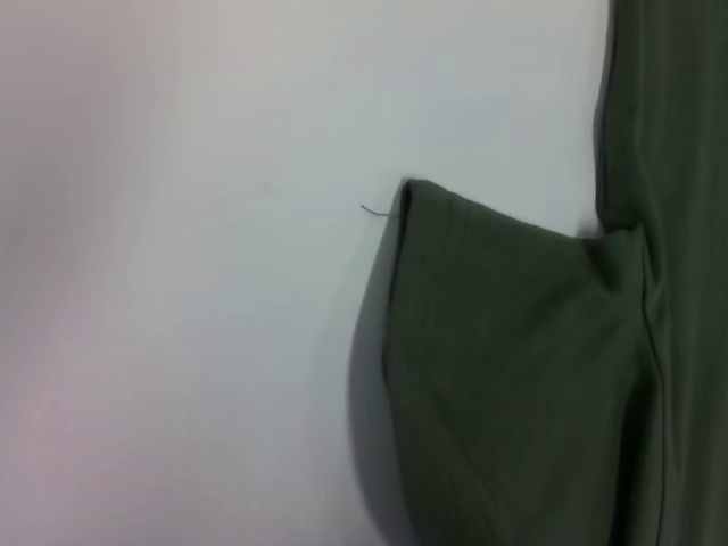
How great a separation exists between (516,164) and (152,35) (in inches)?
4.85

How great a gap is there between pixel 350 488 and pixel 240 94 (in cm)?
10.6

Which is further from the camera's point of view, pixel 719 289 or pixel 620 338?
pixel 719 289

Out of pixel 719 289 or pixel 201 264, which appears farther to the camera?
pixel 719 289

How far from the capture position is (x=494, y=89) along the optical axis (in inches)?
9.18

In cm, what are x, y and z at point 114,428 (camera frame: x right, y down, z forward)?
(-5.3, 3.3, 15.2)

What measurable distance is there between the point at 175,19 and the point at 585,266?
6.02 inches

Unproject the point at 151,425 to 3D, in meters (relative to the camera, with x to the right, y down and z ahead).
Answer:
(-0.046, 0.033, 0.156)

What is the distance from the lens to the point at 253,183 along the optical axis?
7.04 inches

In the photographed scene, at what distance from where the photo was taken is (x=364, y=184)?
0.198m

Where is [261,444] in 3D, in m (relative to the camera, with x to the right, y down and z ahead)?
(-0.023, 0.040, 0.169)

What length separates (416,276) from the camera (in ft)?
0.658

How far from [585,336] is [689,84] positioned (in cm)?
13.5

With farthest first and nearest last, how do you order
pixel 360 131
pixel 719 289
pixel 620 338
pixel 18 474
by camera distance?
pixel 719 289, pixel 620 338, pixel 360 131, pixel 18 474

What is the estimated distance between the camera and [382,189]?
20.1 centimetres

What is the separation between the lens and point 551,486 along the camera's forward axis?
0.217 m

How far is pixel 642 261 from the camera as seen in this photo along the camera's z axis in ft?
0.813

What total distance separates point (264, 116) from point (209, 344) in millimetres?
62

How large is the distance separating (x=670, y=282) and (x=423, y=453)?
130mm

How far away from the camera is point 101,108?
0.161m

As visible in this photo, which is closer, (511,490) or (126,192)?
(126,192)

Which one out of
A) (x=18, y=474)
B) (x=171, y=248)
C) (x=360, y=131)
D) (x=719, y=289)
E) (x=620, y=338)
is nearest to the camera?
(x=18, y=474)

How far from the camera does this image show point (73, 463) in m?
0.146
